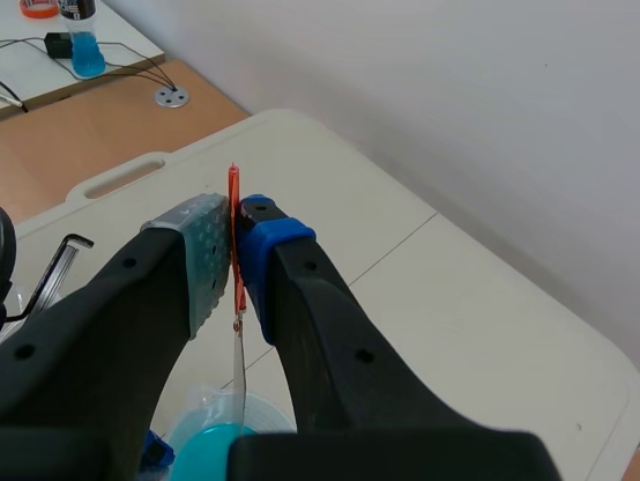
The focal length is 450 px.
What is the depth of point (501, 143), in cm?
59.8
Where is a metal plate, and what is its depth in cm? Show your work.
Location: (166, 98)
Endpoints: (154, 97), (188, 97)
Size in the image = 188 - 154 = 34 px
Real size ≈ 7.5 cm
Distance from the camera = focal length · real size / size in the image = 450 · 7.5 / 34 = 99.3 cm
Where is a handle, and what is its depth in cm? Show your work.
Location: (143, 165)
Endpoints: (67, 201), (168, 153)
Size in the image = √((168 - 67)² + (201 - 153)²) = 112 px
Real size ≈ 13.4 cm
Distance from the camera = focal length · real size / size in the image = 450 · 13.4 / 112 = 53.8 cm
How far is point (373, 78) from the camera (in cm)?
70.4
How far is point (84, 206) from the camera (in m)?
0.503
